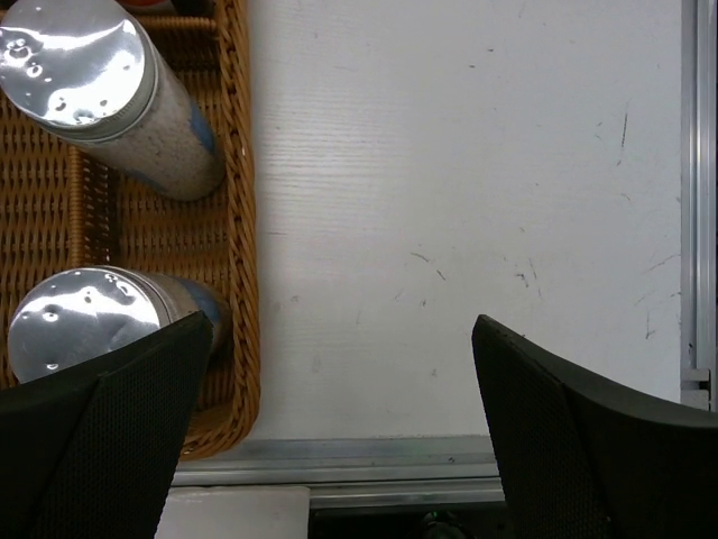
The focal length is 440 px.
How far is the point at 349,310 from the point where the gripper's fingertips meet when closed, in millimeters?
189

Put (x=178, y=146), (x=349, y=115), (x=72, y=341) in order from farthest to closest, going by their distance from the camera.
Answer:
1. (x=349, y=115)
2. (x=178, y=146)
3. (x=72, y=341)

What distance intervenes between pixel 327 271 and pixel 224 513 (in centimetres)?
19.2

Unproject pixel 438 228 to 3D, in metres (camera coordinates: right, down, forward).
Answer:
(0.062, -0.038, 0.348)

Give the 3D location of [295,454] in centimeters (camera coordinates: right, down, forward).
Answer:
(-4.9, 13.6, 33.4)

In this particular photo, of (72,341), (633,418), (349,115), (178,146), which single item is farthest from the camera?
(349,115)

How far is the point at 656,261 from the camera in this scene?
0.37m

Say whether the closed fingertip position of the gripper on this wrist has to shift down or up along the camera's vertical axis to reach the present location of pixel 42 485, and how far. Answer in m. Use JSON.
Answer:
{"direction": "down", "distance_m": 0.018}

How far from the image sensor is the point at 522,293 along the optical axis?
35.5 cm

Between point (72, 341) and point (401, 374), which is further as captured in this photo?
point (401, 374)

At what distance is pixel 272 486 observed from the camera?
0.33 metres

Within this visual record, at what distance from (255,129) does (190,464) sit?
0.830ft

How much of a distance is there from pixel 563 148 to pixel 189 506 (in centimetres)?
40.3

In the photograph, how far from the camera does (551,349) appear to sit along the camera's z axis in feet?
1.17

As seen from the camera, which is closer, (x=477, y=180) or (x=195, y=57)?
(x=195, y=57)

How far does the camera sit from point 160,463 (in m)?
0.11

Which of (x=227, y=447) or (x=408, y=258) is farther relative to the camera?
(x=408, y=258)

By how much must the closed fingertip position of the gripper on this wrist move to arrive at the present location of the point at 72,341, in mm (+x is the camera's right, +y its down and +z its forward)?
(-102, 8, 15)

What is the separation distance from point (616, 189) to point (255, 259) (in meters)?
0.30

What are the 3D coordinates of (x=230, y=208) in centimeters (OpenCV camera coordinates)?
(-8.0, -4.2, 27.4)

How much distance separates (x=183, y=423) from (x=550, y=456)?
9.9 centimetres

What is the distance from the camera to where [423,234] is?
13.63 inches

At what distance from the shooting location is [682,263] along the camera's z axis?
382mm

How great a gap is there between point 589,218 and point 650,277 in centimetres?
7.4

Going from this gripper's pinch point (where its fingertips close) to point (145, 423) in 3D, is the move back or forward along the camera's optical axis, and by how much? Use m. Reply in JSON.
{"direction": "back", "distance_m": 0.044}

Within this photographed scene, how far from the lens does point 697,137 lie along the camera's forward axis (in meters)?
0.38

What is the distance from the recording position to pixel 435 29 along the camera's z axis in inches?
13.80
